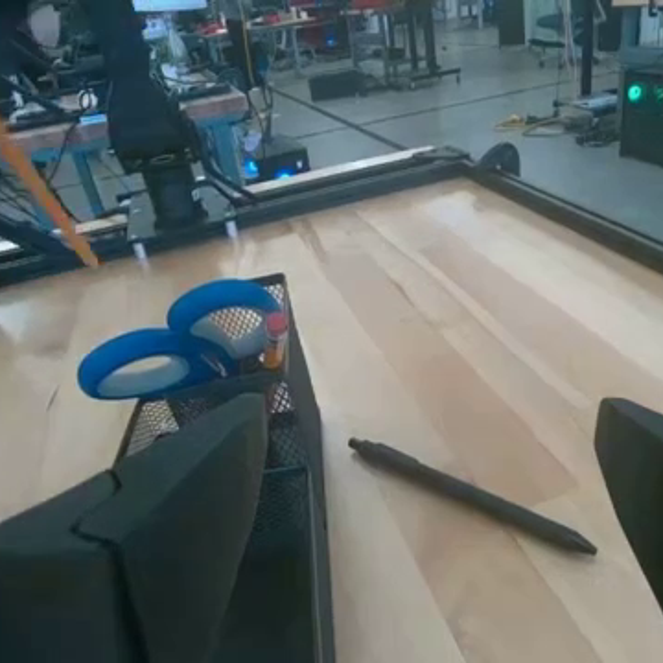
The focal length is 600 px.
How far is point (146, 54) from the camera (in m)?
0.604
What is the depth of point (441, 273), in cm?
55.7
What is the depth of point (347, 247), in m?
0.645
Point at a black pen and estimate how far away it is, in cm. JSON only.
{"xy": [378, 453], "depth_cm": 34.1}
